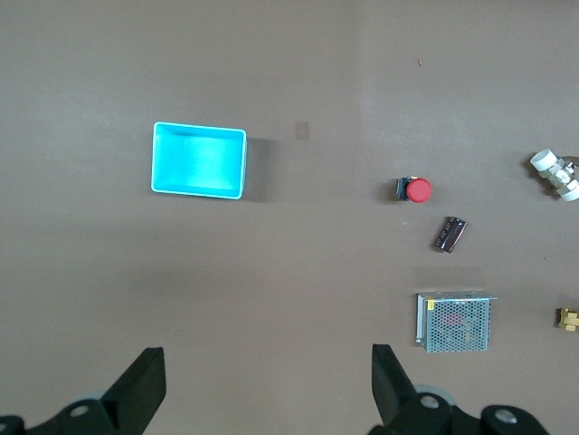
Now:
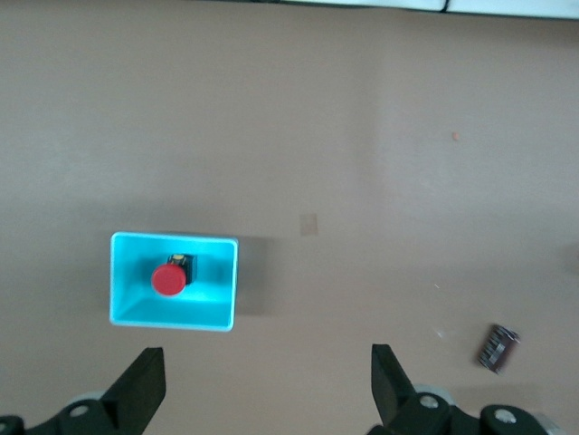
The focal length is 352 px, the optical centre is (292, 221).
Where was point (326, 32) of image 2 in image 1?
out of view
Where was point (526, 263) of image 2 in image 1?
[475, 166]
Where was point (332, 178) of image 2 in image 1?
[321, 93]
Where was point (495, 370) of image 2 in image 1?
[448, 252]
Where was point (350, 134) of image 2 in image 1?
[336, 58]
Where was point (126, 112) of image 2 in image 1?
[164, 38]
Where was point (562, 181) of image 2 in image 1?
[506, 100]
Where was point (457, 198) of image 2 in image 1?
[420, 112]
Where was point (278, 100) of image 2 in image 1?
[280, 30]
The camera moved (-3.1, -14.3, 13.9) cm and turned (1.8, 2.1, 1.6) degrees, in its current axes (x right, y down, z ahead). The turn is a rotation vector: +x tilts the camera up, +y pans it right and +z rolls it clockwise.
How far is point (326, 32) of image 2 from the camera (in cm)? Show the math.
In image 1: out of view, so can't triangulate
Depth by eye ~ 44.9 cm
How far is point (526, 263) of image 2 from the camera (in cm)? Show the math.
In image 1: (475, 166)
Lens distortion: small
With the camera's turn undone = (475, 166) rotated by (-1.8, -2.1, -1.6) degrees = (457, 173)
Disparity in y = 173 - 263 = -90 px
Pixels from centre = 173 - 221 = -48 px
Depth = (focal length * move down - pixels from centre * move ahead) / disparity = (352 * (-14.3) - (-48) * 13.9) / (-90) = (-5033.6 - (-667.2)) / (-90) = -4366.4 / (-90) = 48.5 cm
